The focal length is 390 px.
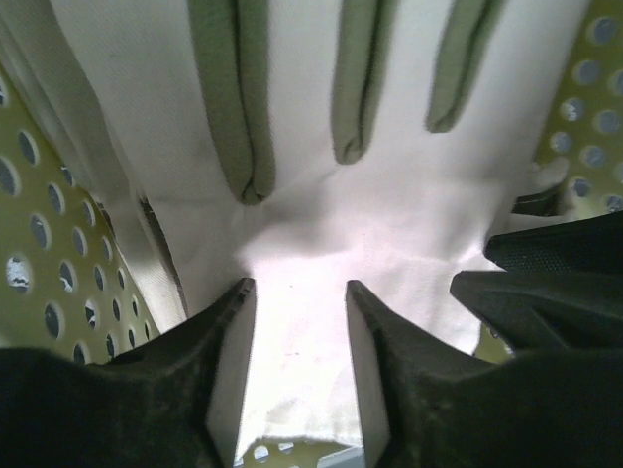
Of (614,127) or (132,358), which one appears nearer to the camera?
(132,358)

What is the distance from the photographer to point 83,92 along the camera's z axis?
0.297 feet

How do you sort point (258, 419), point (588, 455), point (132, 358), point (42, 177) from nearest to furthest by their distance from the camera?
point (588, 455), point (132, 358), point (42, 177), point (258, 419)

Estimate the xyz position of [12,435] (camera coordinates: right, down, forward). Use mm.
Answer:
(-24, 16, 30)

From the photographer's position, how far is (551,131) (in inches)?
6.82

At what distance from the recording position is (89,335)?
103 mm

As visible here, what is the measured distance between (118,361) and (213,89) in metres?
0.061

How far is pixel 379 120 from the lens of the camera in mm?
113

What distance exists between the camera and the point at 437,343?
86 mm

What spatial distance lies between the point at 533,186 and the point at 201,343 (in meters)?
0.145

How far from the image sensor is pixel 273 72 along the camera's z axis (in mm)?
91

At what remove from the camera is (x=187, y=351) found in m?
0.078

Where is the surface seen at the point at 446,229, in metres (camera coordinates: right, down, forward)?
(0.052, -0.002, 0.150)

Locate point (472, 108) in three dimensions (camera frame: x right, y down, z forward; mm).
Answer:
(50, -38, 120)

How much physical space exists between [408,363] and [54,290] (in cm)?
8.3

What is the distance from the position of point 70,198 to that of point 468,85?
0.385ft

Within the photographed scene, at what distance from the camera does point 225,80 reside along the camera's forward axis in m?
0.088

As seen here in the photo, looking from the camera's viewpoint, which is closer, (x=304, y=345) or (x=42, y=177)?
(x=42, y=177)

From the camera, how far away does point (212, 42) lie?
0.269 feet

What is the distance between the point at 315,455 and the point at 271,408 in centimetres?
4.6

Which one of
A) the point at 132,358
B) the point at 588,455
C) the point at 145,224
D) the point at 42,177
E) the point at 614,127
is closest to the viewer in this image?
the point at 588,455

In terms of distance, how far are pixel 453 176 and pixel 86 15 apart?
11.4 centimetres

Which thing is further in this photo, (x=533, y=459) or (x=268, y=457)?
(x=268, y=457)
